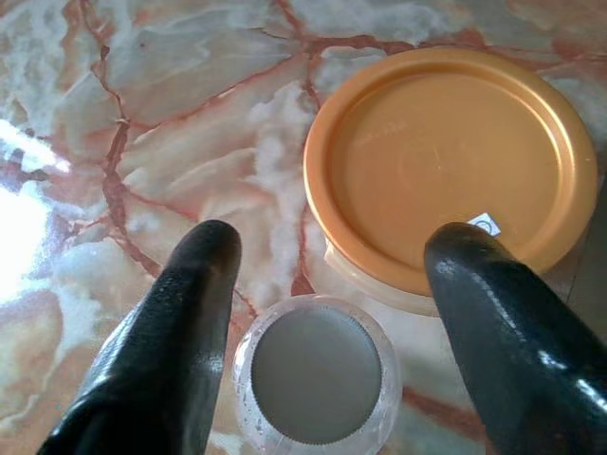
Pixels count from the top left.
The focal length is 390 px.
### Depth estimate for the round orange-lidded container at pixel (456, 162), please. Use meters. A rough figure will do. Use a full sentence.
From the lens, the round orange-lidded container at pixel (456, 162) is about 0.18 m away.

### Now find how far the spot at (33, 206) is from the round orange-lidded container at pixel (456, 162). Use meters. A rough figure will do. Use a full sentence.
Between the round orange-lidded container at pixel (456, 162) and the spot at (33, 206), the distance is 0.28 m.

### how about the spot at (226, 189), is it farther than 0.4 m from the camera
no

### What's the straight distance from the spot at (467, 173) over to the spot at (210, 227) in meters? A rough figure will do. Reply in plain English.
Straight-line distance, the spot at (467, 173) to the spot at (210, 227): 0.13 m.

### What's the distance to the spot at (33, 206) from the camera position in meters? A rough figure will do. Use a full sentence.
The distance from the camera to the spot at (33, 206) is 0.27 m.

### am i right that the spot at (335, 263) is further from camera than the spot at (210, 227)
yes

